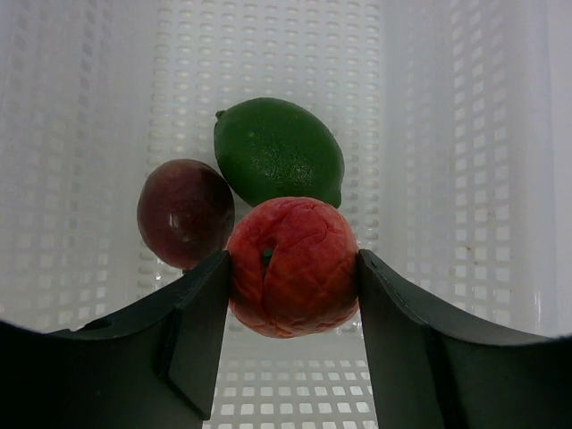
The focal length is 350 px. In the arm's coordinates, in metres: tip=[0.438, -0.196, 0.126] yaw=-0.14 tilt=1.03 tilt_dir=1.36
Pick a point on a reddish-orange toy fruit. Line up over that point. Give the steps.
Reddish-orange toy fruit: at (293, 266)
Spot straight below the gripper: (292, 259)
Offset right in the picture ≈ -0.002 m
Offset up in the picture ≈ -0.003 m
Picture right, in the arm's axes = (cos(yaw), sin(yaw)) = (cos(-0.14), sin(-0.14)) = (0.990, -0.140)
Picture up, in the arm's axes = (-sin(yaw), cos(yaw)) = (0.140, 0.990)
Move = offset right × picture right + offset up × picture up = -0.002 × (0.990, -0.140) + (-0.003) × (0.140, 0.990) = (-0.002, -0.003) m
Goal = tip + move = (0.438, -0.196) + (-0.002, -0.003) = (0.436, -0.199) m
Length of the move = √((-0.002)² + (-0.003)²) = 0.004 m
Lined up before moving (within 0.02 m)? 0.004 < 0.02, so yes
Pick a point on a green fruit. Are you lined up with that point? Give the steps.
Green fruit: at (280, 150)
Spot straight below the gripper: (292, 259)
Offset right in the picture ≈ -0.003 m
Offset up in the picture ≈ 0.059 m
Picture right, in the arm's axes = (cos(yaw), sin(yaw)) = (cos(-0.14), sin(-0.14)) = (0.990, -0.140)
Picture up, in the arm's axes = (-sin(yaw), cos(yaw)) = (0.140, 0.990)
Move = offset right × picture right + offset up × picture up = -0.003 × (0.990, -0.140) + 0.059 × (0.140, 0.990) = (0.005, 0.059) m
Goal = tip + move = (0.438, -0.196) + (0.005, 0.059) = (0.443, -0.137) m
Length of the move = √(0.005² + 0.059²) = 0.059 m
Lined up (within 0.02 m)? 0.059 ≥ 0.02, so no
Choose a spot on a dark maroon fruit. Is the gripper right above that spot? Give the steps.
Dark maroon fruit: at (185, 214)
Spot straight below the gripper: (292, 259)
Offset right in the picture ≈ -0.054 m
Offset up in the picture ≈ 0.026 m
Picture right, in the arm's axes = (cos(yaw), sin(yaw)) = (cos(-0.14), sin(-0.14)) = (0.990, -0.140)
Picture up, in the arm's axes = (-sin(yaw), cos(yaw)) = (0.140, 0.990)
Move = offset right × picture right + offset up × picture up = -0.054 × (0.990, -0.140) + 0.026 × (0.140, 0.990) = (-0.050, 0.033) m
Goal = tip + move = (0.438, -0.196) + (-0.050, 0.033) = (0.388, -0.163) m
Length of the move = √((-0.050)² + 0.033²) = 0.060 m
Lined up (within 0.02 m)? 0.060 ≥ 0.02, so no
